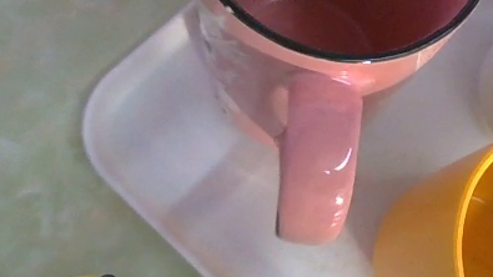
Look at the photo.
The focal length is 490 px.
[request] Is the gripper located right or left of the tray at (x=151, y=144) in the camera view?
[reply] right
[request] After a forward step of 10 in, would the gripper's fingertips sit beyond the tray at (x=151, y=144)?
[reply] yes
